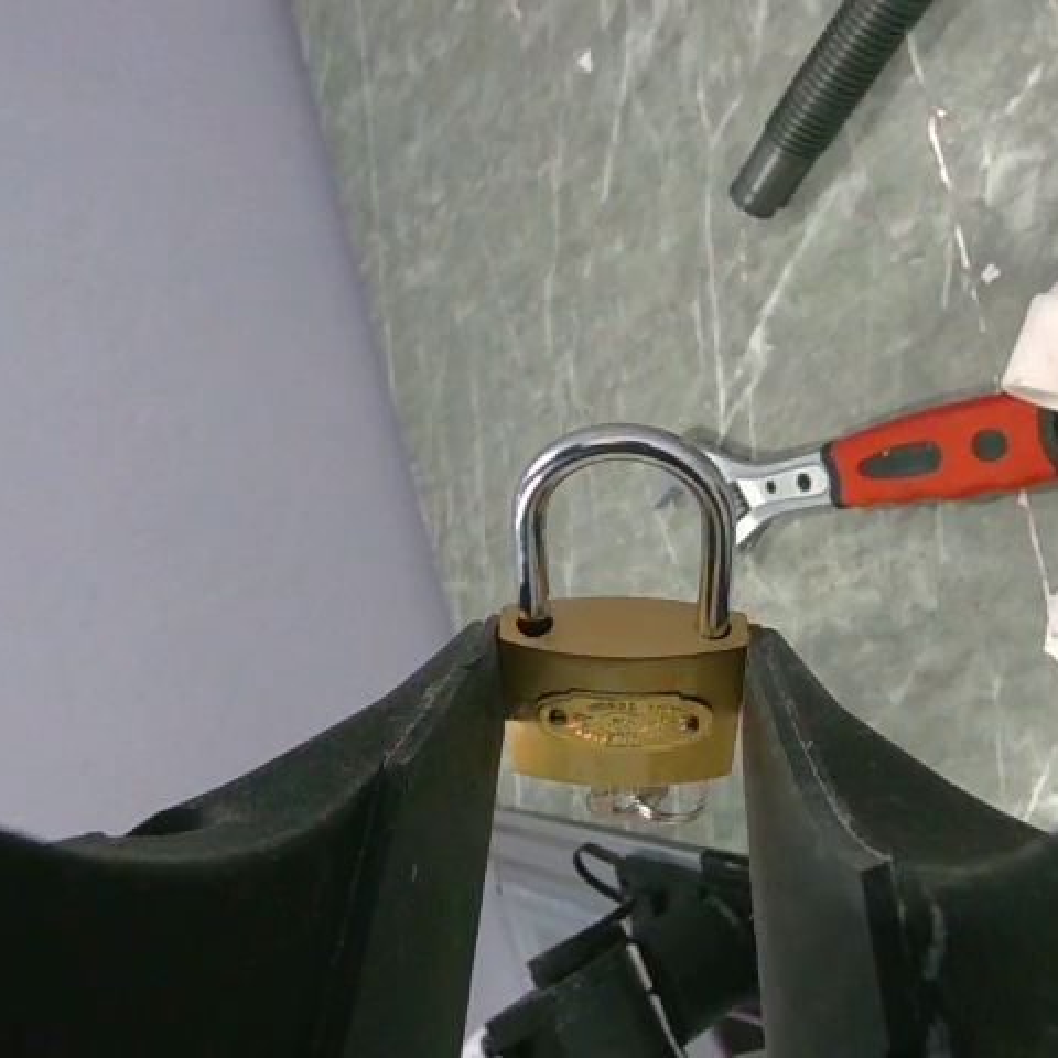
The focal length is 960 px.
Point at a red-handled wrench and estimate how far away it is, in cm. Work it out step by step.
Location: (977, 446)
Edge pixels: (920, 411), (934, 498)
Size in pixels = √((934 - 920)² + (498 - 411)²) = 88 px
Real size ≈ 3.4 cm
Depth = focal length × real size / size in pixels = 960 × 3.4 / 88 = 37.1 cm
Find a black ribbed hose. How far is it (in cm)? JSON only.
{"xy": [783, 170], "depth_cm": 38.9}
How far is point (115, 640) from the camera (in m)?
0.63
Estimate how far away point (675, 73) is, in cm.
44.6
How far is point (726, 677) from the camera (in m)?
0.15
